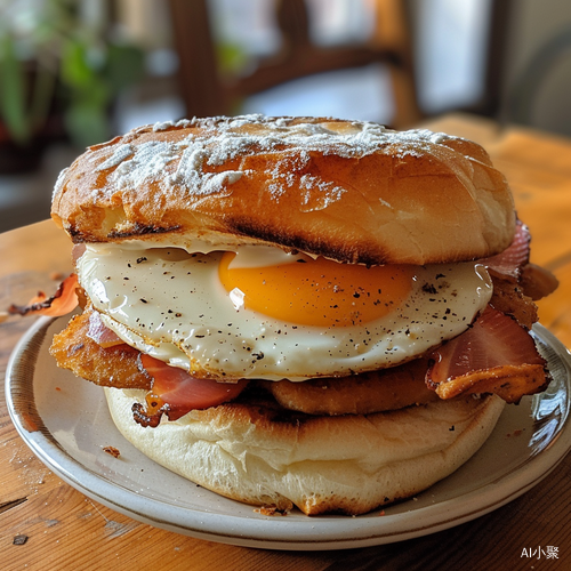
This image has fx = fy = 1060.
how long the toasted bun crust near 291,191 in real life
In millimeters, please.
109
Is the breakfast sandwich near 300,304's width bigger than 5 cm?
yes
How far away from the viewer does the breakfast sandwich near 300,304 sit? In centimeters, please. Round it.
26
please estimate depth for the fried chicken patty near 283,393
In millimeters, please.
255
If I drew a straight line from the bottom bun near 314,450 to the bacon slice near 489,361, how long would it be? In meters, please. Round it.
0.05
